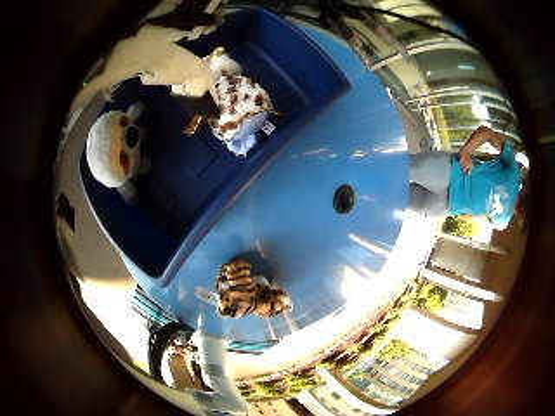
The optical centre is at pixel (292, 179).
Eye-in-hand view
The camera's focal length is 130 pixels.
Operator: What's the distance to the surface at (257, 174) from the camera position? (Unit: inches) Reply in plain English.
Robot: 4.9 inches or so.
Operator: quick check: the surface at (352, 91) or the surface at (264, 229) closer to cam? Reply in plain English.
Robot: It looks like the surface at (264, 229) is nearer.
Operator: Please give distance of the surface at (257, 174) from the surface at (241, 259). (Unit: inches) Reply in plain English.
Robot: Close to 7.3 inches.
Operator: Of the surface at (382, 111) and the surface at (241, 259), which sits deeper in the scene? Reply in plain English.
Robot: I think the surface at (382, 111).
Operator: Checking: how far is the surface at (352, 91) from the surface at (382, 111)? (Unit: inches) Reply in plain English.
Robot: About 6.4 inches apart.
Operator: How far is the surface at (363, 221) from where the picture was taken? (Unit: inches) Reply in plain English.
Robot: That's 14.1 inches.
Operator: camera to the surface at (321, 238) distance pls
(Unit: inches) Reply in plain English.
Robot: I'd estimate 11.7 inches.
Operator: Can you estimate how far the surface at (321, 238) is from the surface at (264, 229)? (Unit: inches) Reply in plain English.
Robot: The distance is about 5.6 inches.
